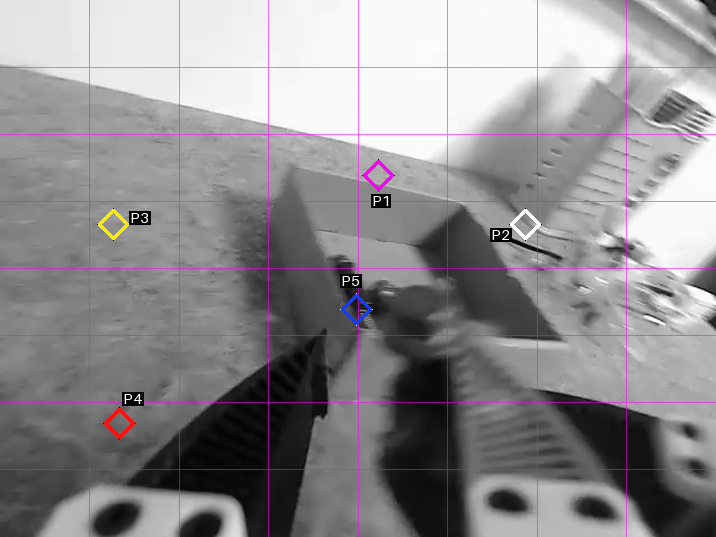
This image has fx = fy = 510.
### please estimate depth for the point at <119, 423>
Its depth is about 0.209 meters.

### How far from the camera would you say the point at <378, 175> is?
Depth: 0.500 meters.

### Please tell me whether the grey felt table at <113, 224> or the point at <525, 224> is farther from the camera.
I think the point at <525, 224>.

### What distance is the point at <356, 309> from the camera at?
About 0.309 meters from the camera.

